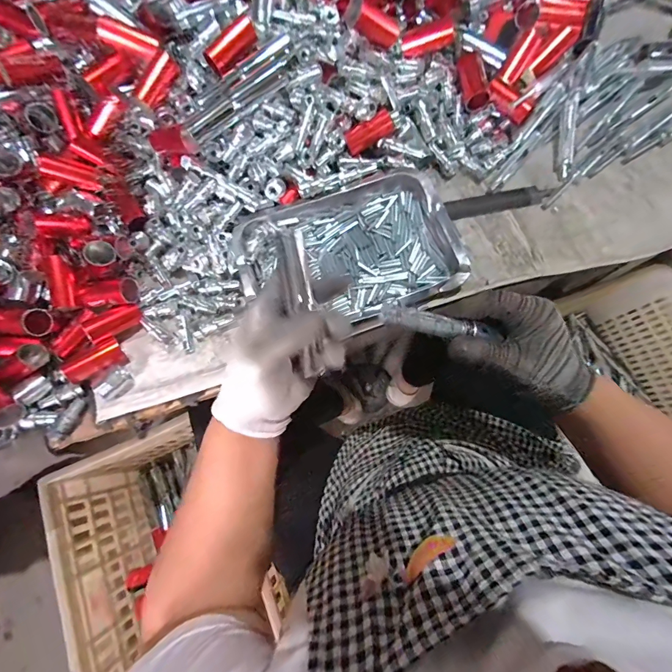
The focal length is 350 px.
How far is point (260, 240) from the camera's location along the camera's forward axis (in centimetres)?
43.3

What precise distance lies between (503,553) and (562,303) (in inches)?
38.06

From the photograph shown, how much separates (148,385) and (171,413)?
0.146ft

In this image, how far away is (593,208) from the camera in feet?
1.449

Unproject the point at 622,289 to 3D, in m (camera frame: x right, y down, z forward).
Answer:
(0.680, -0.110, 0.841)

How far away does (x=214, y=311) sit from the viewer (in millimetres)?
432

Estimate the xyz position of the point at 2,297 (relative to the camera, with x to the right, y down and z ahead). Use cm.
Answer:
(-38.2, -4.4, 40.6)

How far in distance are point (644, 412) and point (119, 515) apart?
1016mm

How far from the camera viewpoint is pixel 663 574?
0.619 feet

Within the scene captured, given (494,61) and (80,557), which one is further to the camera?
(80,557)

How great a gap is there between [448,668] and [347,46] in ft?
1.856

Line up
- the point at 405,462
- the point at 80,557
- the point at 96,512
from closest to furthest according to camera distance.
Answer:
the point at 405,462 → the point at 80,557 → the point at 96,512

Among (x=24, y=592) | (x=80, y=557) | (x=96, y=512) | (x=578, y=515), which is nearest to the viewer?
(x=578, y=515)

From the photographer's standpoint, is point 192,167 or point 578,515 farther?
point 192,167

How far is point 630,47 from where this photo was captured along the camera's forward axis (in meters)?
0.490

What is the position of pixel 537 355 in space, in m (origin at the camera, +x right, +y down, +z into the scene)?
(0.161, 0.015, 0.283)

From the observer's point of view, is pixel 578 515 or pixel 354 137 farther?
pixel 354 137

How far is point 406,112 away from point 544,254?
0.858 feet

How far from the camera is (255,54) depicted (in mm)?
416

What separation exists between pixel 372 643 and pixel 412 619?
0.083 ft

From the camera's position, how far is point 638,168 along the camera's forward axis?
1.496ft

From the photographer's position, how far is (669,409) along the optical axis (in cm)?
83.4

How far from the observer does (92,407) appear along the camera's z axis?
421mm
